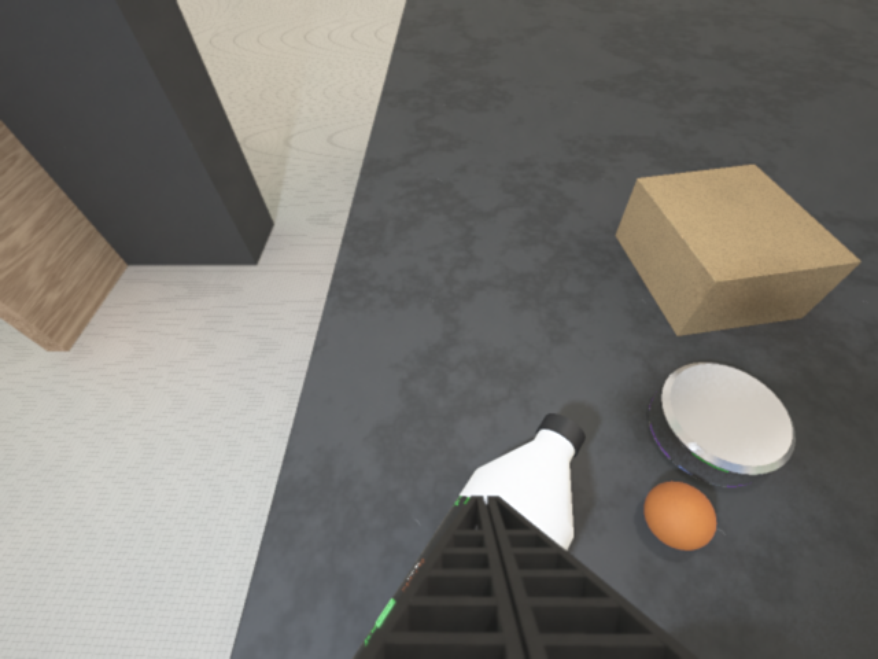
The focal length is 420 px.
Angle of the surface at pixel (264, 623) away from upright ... 90°
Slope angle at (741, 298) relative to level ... 90°
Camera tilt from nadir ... 37°
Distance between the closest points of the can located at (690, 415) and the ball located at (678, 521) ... 19 millimeters
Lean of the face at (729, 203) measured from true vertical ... 90°
